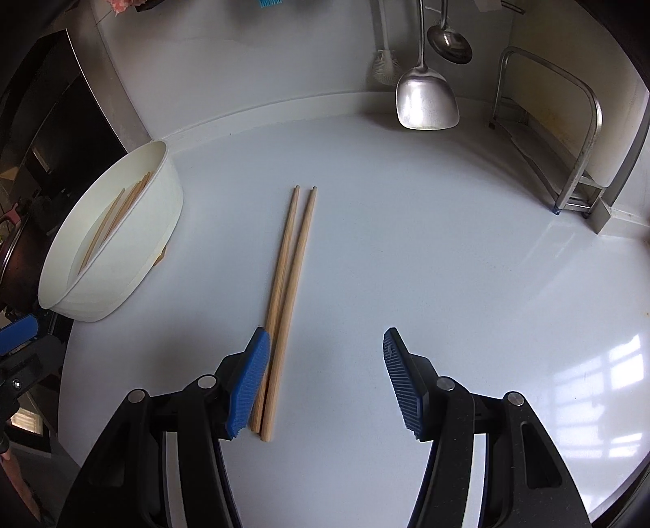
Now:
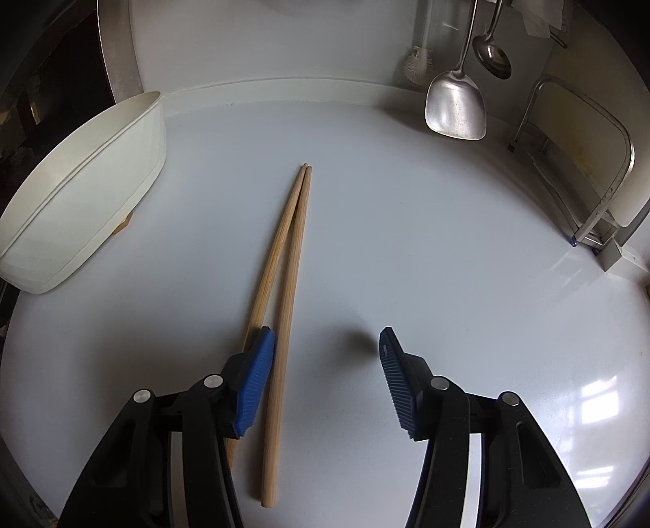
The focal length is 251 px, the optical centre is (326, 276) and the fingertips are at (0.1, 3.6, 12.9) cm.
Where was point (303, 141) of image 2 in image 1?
[297, 161]
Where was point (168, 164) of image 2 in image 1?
[187, 200]
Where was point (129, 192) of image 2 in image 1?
[162, 230]
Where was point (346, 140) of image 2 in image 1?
[332, 155]
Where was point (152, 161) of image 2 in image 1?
[174, 203]
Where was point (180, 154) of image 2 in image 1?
[196, 190]
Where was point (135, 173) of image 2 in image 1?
[163, 216]
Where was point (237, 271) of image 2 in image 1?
[255, 282]
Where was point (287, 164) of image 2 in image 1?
[286, 184]
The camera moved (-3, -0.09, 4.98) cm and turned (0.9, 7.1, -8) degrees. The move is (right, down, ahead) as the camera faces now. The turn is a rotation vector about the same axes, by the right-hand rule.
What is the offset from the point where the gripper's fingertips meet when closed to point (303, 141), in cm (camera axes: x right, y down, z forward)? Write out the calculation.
Match in image 1: (297, 161)
Lens distortion: too large to triangulate
Depth: about 23.8 cm
Right of the camera: about -2.4 cm
Down from the camera: about -14.4 cm
Offset = (right, down, depth) - fingertips = (-2.4, -14.4, 23.8) - (0.1, 3.6, 12.9) = (-2.5, -18.0, 10.9) cm
Between the fingers? no
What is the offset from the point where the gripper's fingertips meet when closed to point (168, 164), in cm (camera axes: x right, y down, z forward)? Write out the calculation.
Match in image 1: (187, 200)
Lens distortion: too large to triangulate
Depth: about 22.0 cm
Right of the camera: about -17.8 cm
Down from the camera: about -12.7 cm
Offset = (right, down, depth) - fingertips = (-17.8, -12.7, 22.0) - (0.1, 3.6, 12.9) = (-17.9, -16.3, 9.1) cm
Between the fingers? no
